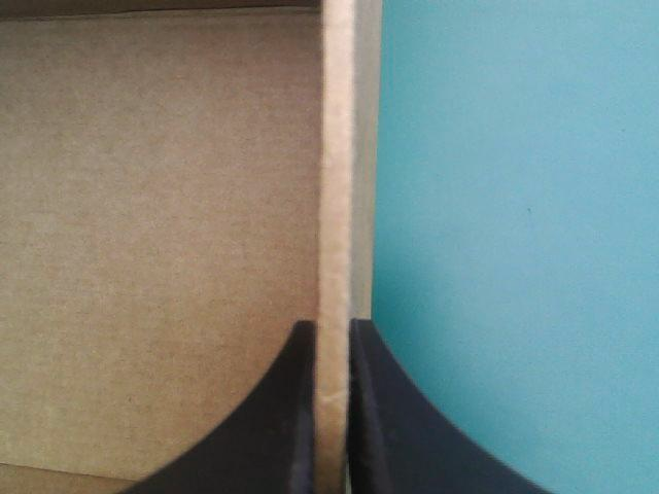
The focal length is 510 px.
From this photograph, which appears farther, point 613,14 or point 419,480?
point 613,14

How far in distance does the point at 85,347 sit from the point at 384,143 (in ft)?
0.860

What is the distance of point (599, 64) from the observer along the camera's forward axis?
37.4cm

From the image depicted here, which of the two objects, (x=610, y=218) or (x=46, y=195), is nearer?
(x=46, y=195)

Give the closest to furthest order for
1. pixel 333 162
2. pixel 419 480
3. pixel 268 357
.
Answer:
pixel 419 480 < pixel 333 162 < pixel 268 357

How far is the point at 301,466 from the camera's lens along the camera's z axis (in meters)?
0.067

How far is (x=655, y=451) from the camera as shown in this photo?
29.1 centimetres

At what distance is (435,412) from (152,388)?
0.462 ft

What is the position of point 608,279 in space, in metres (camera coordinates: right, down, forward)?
(0.178, 0.036, 0.326)

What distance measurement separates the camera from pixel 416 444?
0.072m

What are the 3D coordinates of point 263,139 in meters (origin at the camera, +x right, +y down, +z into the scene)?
(-0.024, -0.030, 0.185)

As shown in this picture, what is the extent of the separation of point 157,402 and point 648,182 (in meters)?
0.327

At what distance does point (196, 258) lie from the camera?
0.192 metres

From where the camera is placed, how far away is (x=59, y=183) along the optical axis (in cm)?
19.5

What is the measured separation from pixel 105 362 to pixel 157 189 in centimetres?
6.8

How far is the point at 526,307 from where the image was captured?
0.332 meters

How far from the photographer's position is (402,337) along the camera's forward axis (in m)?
0.343

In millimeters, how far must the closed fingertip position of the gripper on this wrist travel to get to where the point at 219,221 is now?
86

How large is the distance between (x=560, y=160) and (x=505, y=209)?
52mm

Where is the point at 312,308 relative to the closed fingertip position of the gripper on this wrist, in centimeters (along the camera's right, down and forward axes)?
(-0.7, -0.1, 6.4)

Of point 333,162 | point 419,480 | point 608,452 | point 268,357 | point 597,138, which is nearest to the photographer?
point 419,480

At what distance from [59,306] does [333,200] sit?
15.8 cm

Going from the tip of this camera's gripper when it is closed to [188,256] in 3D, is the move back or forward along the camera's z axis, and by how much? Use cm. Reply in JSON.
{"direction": "forward", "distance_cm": 7.0}

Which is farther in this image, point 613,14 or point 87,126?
point 613,14

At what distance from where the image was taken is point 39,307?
198 mm

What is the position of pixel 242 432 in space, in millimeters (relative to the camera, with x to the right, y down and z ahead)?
(-12, 30, 74)

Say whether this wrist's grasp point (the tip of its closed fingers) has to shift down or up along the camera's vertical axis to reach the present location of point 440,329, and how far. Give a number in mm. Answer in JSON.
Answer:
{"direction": "down", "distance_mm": 39}
